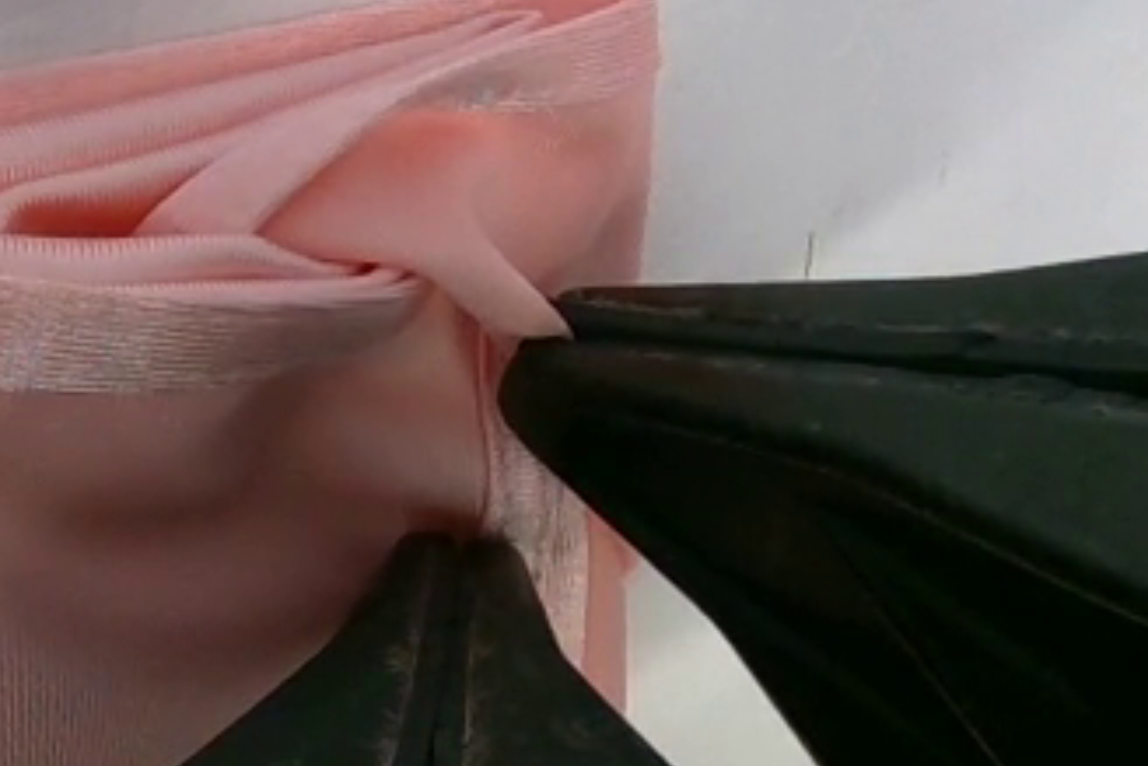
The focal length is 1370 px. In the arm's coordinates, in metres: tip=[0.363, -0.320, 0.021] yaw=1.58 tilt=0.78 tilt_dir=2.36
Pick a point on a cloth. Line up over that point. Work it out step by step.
Cloth: at (134, 337)
Going straight down, the gripper lands at: (460, 560)
Offset right in the image ≈ -0.039 m
Offset up in the image ≈ 0.038 m
Image right, in the arm's axes = (cos(yaw), sin(yaw)) = (cos(1.58), sin(1.58)) = (-0.009, 1.000)
Image up, in the arm's axes = (-sin(yaw), cos(yaw)) = (-1.000, -0.009)
Move = offset right * image right + offset up * image up = -0.039 * (-0.009, 1.000) + 0.038 * (-1.000, -0.009) = (-0.038, -0.039) m
New position = tip + move = (0.363, -0.320) + (-0.038, -0.039) = (0.325, -0.359) m
Length of the move = sqrt((-0.038)^2 + (-0.039)^2) = 0.054 m
Lined up already (within 0.02 m)? 0.054 >= 0.02, so no
